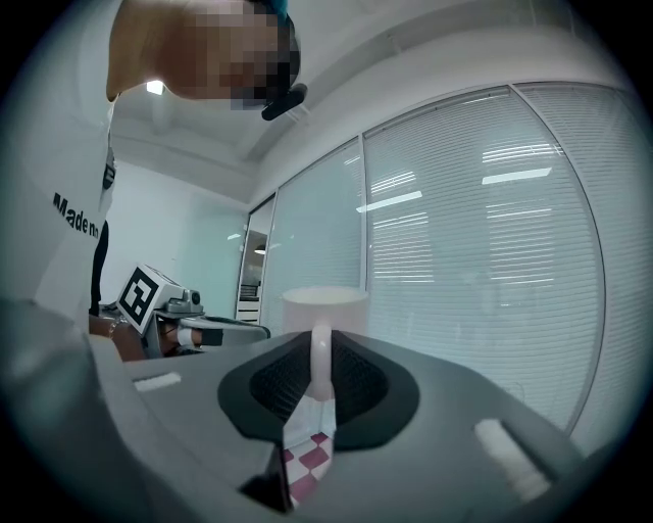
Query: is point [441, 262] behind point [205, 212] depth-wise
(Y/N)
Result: N.
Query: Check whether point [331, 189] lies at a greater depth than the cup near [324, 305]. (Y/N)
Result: Y.
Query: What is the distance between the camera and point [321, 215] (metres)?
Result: 1.27
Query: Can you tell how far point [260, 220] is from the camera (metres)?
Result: 2.34
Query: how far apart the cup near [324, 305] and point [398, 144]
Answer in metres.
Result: 1.24
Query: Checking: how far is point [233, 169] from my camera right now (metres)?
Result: 2.43
